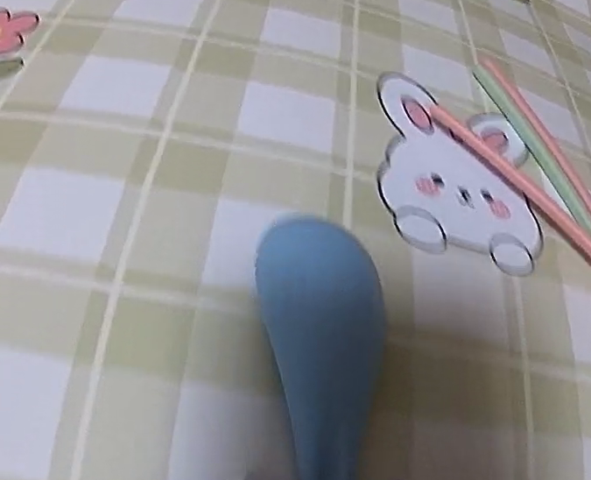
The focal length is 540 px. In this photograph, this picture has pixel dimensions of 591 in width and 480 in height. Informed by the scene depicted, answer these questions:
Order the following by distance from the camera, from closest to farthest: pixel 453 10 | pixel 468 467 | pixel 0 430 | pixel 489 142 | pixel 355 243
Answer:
pixel 0 430, pixel 468 467, pixel 355 243, pixel 489 142, pixel 453 10

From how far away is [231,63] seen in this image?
8.31 inches

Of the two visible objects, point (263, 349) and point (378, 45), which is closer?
point (263, 349)

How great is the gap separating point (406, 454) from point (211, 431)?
0.054 metres

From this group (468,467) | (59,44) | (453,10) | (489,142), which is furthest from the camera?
(453,10)

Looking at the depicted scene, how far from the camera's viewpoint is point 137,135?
0.587 ft

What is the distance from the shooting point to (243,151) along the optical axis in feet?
0.607

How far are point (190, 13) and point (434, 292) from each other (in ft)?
0.530

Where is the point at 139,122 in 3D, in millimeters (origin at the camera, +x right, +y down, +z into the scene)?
(-54, -43, 182)

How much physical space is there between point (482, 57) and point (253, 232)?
7.06 inches

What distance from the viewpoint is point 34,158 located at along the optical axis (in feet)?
0.540

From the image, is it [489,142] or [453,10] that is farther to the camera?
[453,10]

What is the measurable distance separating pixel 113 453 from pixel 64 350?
0.031 m

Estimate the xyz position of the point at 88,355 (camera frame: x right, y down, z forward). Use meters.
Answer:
(-0.055, 0.028, 0.133)

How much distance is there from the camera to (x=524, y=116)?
0.239 metres

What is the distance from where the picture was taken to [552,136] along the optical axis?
0.246 m

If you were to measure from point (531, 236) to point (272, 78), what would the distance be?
119 mm

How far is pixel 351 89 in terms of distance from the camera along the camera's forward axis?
0.219m

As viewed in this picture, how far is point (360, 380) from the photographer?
13.7 centimetres

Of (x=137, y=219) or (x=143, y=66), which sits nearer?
(x=137, y=219)

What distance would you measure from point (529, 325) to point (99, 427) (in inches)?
5.58

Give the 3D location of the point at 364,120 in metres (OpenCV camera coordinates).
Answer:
(0.027, -0.048, 0.209)

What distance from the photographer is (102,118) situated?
0.590 ft
